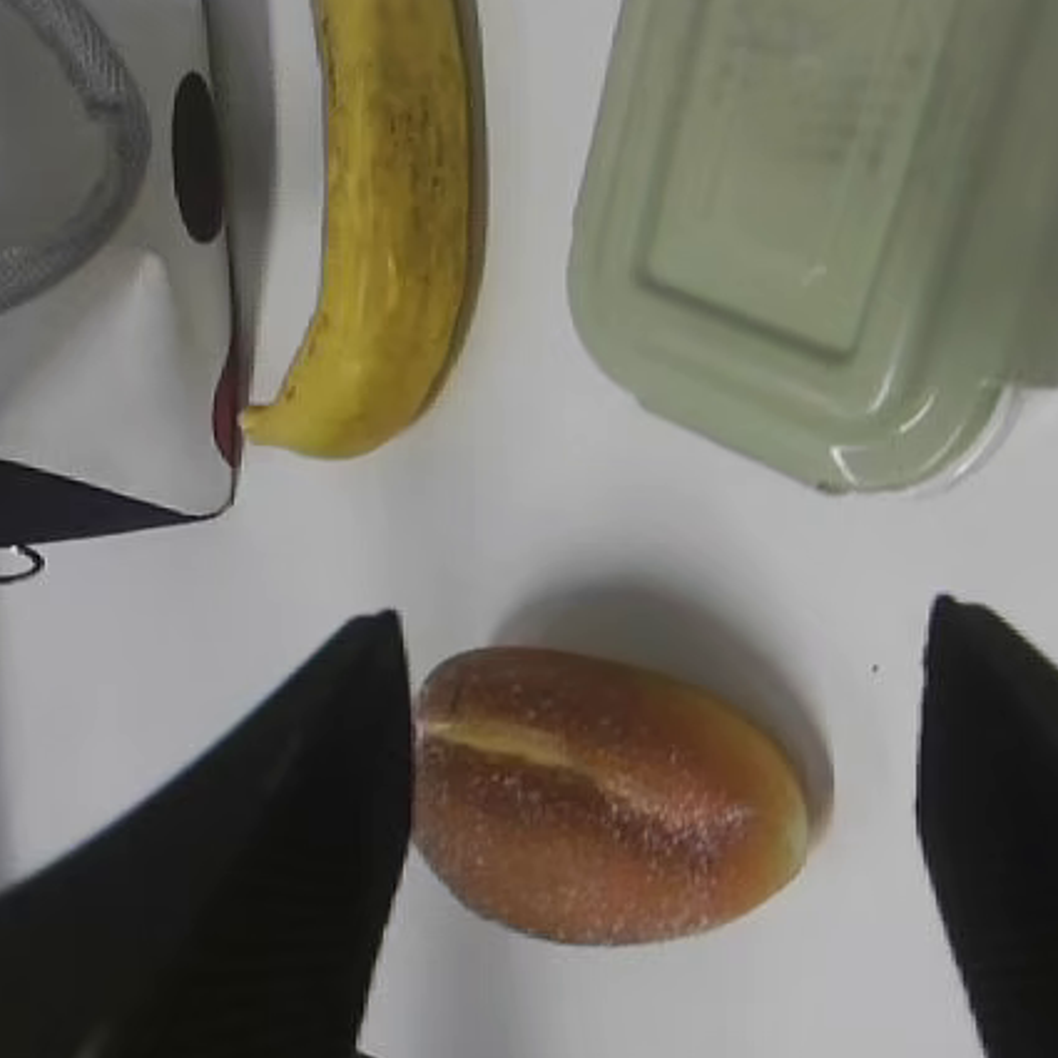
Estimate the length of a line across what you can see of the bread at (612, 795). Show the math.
Physical size: about 6.3 cm
Edges: (609, 945), (616, 664)
Size in pixels = sqrt((616 - 609)^2 + (945 - 664)^2) = 281 px
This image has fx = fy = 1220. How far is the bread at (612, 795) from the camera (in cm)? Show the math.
Distance from the camera = focal length * physical size / size in pixels = 1220 * 6.3 / 281 = 27.4 cm
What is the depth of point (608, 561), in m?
0.340
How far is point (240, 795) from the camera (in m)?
0.084
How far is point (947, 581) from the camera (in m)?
0.277
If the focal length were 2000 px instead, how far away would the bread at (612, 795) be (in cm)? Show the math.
Distance from the camera = focal length * physical size / size in pixels = 2000 * 6.3 / 281 = 44.8 cm
